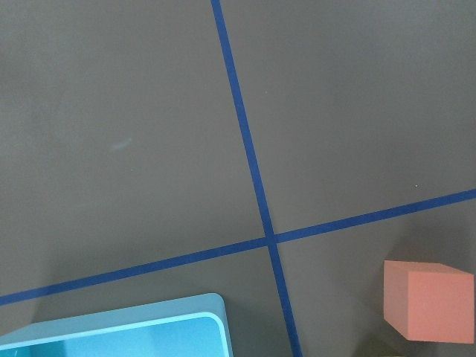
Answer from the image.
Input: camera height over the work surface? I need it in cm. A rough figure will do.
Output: about 39 centimetres
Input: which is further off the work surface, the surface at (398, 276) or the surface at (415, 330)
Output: the surface at (415, 330)
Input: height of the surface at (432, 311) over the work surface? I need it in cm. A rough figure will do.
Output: about 6 centimetres
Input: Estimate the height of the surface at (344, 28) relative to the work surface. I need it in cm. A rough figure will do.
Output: about 0 centimetres
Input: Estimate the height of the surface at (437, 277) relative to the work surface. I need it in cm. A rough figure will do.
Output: about 6 centimetres
